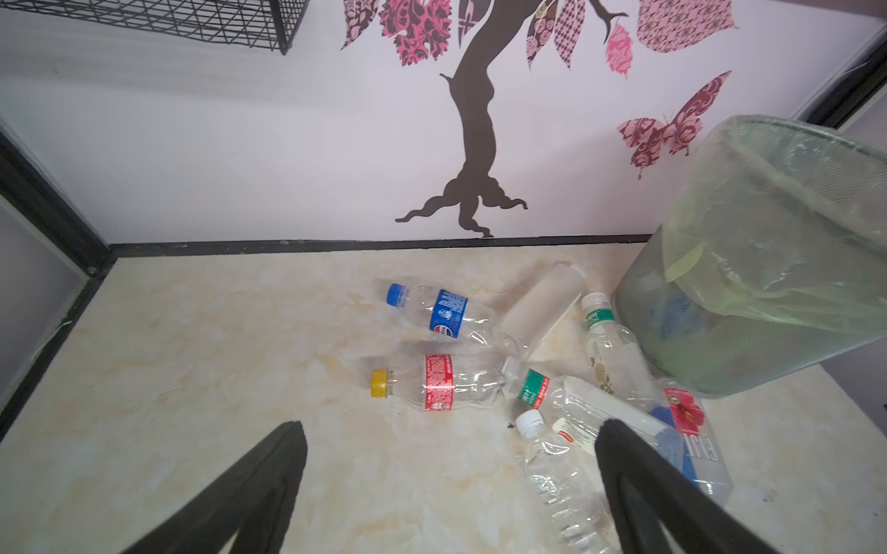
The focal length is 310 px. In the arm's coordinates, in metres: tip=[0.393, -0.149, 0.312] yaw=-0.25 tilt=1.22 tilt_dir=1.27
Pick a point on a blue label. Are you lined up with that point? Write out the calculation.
Blue label: at (448, 312)
Where the gripper would land, going straight down: (408, 535)
Gap right in the picture: about 0.034 m
Gap up in the picture: about 0.213 m
Picture right, in the arm's axes = (cos(yaw), sin(yaw)) = (cos(-0.25), sin(-0.25)) = (0.969, -0.247)
Picture up, in the arm's axes = (-sin(yaw), cos(yaw)) = (0.247, 0.969)
Move = gap right * picture right + gap up * picture up = 0.034 * (0.969, -0.247) + 0.213 * (0.247, 0.969) = (0.086, 0.198) m
Target = tip + move = (0.393, -0.149) + (0.086, 0.198) = (0.479, 0.049) m
Length of the move = sqrt(0.086^2 + 0.198^2) = 0.216 m
Lined up (within 0.02 m)? 0.216 >= 0.02, so no
